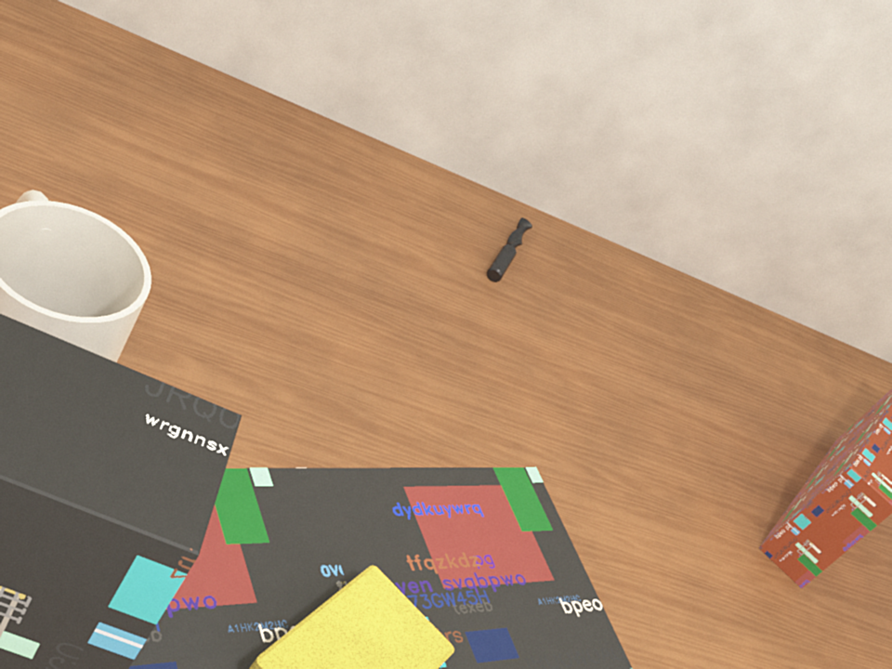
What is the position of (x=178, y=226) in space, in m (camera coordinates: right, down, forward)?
(-0.163, -0.066, 0.728)

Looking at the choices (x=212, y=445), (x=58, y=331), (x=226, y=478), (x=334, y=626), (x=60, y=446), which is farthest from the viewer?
(x=226, y=478)

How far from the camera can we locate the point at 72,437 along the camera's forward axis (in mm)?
374

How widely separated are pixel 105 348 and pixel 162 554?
0.599ft

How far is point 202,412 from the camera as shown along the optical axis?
40.7 cm

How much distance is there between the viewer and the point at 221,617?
552 millimetres

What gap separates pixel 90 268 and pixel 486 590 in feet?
0.875

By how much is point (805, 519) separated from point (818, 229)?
0.302 metres

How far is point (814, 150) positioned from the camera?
921 millimetres

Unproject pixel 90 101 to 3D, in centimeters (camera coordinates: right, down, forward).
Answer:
(-23.0, -15.1, 77.1)

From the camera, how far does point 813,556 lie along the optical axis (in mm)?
766

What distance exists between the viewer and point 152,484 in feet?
1.235

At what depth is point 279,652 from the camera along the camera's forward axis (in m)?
0.523

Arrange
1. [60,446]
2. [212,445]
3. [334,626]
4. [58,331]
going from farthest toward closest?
[334,626] > [58,331] > [212,445] > [60,446]

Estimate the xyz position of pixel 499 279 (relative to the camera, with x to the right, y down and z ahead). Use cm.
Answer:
(3.8, -3.9, 84.7)

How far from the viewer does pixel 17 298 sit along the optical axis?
0.496 meters

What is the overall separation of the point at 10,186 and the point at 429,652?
1.172 feet

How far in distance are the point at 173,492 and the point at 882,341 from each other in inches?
32.58

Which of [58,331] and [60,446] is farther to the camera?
[58,331]

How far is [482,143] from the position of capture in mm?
914

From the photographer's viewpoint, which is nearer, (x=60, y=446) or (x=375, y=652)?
(x=60, y=446)

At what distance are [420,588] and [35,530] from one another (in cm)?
28.9
